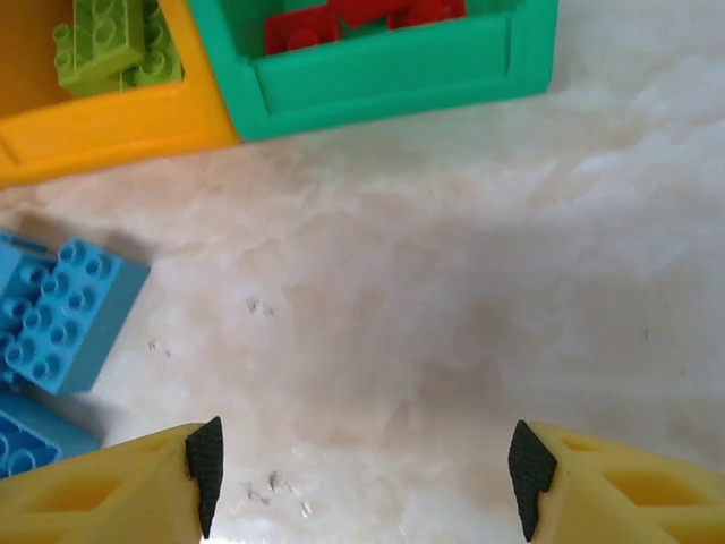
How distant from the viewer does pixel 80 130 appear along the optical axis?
0.184 m

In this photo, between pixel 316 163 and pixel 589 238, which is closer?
pixel 589 238

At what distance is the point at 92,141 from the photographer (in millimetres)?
186

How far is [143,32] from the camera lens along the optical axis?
20.1 centimetres

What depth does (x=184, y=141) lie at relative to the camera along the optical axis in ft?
0.596

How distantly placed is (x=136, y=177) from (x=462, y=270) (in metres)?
0.168

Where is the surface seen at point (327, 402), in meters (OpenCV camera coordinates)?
(-0.014, 0.051, 0.181)

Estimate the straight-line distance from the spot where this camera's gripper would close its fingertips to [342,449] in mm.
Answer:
89

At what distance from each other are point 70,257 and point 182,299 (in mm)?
54

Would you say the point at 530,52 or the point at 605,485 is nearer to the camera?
the point at 605,485

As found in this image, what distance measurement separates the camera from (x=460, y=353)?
0.174 meters

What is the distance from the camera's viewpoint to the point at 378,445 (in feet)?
0.568

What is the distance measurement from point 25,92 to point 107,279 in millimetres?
120

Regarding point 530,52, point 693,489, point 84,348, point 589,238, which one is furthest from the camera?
point 84,348

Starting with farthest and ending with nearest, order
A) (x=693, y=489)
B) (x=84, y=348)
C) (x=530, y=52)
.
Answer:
(x=84, y=348)
(x=530, y=52)
(x=693, y=489)

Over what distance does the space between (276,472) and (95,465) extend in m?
0.119

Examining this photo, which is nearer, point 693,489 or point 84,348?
point 693,489

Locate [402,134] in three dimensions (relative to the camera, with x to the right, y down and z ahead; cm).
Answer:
(1.8, -6.3, 19.8)

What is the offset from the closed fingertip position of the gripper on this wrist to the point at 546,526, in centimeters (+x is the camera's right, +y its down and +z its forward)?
(3.2, 0.8, -1.6)

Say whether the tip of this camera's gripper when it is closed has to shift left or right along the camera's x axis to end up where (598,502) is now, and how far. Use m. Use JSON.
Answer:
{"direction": "right", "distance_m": 0.032}

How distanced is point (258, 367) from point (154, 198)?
10.1 centimetres

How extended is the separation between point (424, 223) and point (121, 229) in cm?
14.9

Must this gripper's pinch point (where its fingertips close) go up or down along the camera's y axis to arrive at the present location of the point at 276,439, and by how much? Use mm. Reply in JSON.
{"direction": "down", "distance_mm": 31}

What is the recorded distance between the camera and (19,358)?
0.189 meters

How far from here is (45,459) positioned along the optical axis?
0.600ft

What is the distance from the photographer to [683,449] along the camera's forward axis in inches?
5.96

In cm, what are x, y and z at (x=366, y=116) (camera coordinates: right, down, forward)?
(0.1, -6.1, 16.8)
